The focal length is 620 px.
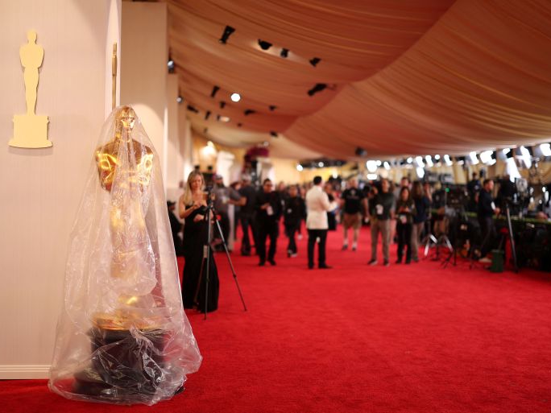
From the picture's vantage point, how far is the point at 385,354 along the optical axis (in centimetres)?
510

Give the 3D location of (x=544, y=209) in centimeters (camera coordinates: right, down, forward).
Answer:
(560, 7, 1298)

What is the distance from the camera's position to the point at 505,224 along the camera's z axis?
39.2ft

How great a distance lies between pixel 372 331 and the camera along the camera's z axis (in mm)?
5961

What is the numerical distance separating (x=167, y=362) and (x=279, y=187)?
15.0 m

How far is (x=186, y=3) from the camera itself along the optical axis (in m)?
9.12

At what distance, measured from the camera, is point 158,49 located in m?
9.76

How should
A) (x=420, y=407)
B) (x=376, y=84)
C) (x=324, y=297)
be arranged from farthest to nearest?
(x=376, y=84), (x=324, y=297), (x=420, y=407)

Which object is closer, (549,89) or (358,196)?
(549,89)

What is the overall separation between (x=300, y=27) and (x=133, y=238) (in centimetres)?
472

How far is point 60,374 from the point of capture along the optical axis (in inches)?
156

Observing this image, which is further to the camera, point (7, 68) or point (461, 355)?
point (461, 355)

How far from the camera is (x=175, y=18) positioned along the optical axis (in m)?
10.4

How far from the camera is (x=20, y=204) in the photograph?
432 centimetres

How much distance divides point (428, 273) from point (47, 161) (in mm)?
7351

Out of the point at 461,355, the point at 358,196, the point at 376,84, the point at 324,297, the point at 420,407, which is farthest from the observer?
the point at 358,196

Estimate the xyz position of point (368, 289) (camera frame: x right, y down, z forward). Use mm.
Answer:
(1271, 1133, 8511)

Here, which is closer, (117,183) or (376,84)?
(117,183)

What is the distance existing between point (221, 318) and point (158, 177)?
256 cm

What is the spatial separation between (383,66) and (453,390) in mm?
6327

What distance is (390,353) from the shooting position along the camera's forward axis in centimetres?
516

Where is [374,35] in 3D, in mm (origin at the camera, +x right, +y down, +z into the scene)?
(1228, -2136, 7757)

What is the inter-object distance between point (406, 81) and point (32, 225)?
692cm
